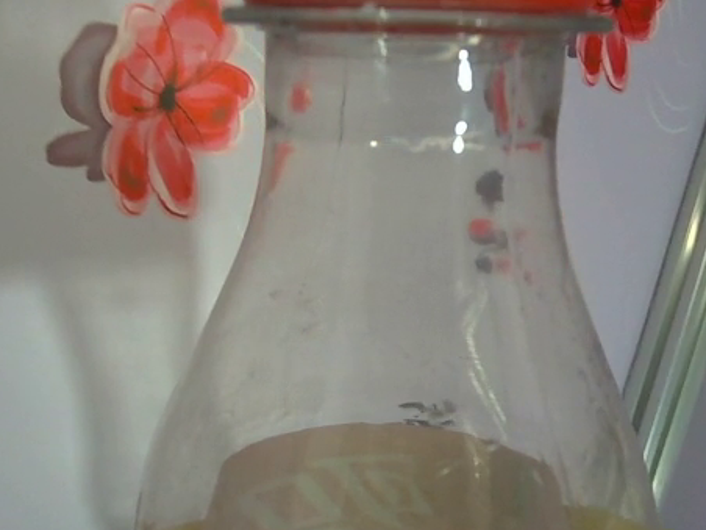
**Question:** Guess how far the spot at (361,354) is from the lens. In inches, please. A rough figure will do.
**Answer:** about 3in

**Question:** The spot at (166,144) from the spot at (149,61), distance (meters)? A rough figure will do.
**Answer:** about 0.04m

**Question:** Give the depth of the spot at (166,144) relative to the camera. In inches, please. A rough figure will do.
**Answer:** about 12in

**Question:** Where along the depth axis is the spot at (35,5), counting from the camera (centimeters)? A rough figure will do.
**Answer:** about 29cm

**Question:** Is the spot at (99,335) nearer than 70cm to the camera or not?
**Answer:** yes

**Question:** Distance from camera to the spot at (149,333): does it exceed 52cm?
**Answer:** no

